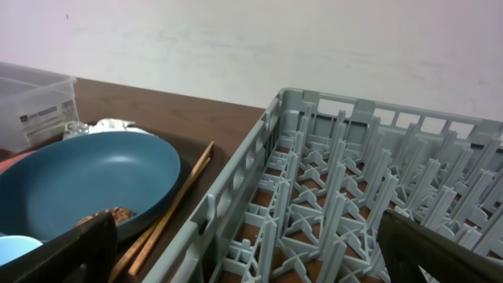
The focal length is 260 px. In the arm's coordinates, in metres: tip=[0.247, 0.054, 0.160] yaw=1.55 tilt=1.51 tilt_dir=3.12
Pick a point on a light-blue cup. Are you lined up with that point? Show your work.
Light-blue cup: pixel (16, 244)
Spot straight below the gripper: below the picture
Gap right in the picture ≈ -0.162 m
Gap up in the picture ≈ 0.056 m
Picture right, in the arm's axes = (cos(yaw), sin(yaw)) = (cos(1.55), sin(1.55)) = (0.021, 1.000)
Picture up, in the arm's axes = (-sin(yaw), cos(yaw)) = (-1.000, 0.021)
Move = gap right × picture right + gap up × picture up = -0.162 × (0.021, 1.000) + 0.056 × (-1.000, 0.021) = (-0.059, -0.161) m
Target = tip + move = (0.247, 0.054) + (-0.059, -0.161) = (0.188, -0.107) m
Distance to move = √((-0.059)² + (-0.161)²) = 0.171 m
Lined up (within 0.02 m)? 0.171 ≥ 0.02, so no
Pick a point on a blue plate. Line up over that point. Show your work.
Blue plate: pixel (97, 172)
Spot straight below the gripper: below the picture
Gap right in the picture ≈ -0.216 m
Gap up in the picture ≈ 0.234 m
Picture right, in the arm's axes = (cos(yaw), sin(yaw)) = (cos(1.55), sin(1.55)) = (0.021, 1.000)
Picture up, in the arm's axes = (-sin(yaw), cos(yaw)) = (-1.000, 0.021)
Move = gap right × picture right + gap up × picture up = -0.216 × (0.021, 1.000) + 0.234 × (-1.000, 0.021) = (-0.239, -0.211) m
Target = tip + move = (0.247, 0.054) + (-0.239, -0.211) = (0.008, -0.157) m
Distance to move = √((-0.239)² + (-0.211)²) = 0.319 m
Lined up to begin with (within 0.02 m)? 0.319 ≥ 0.02, so no
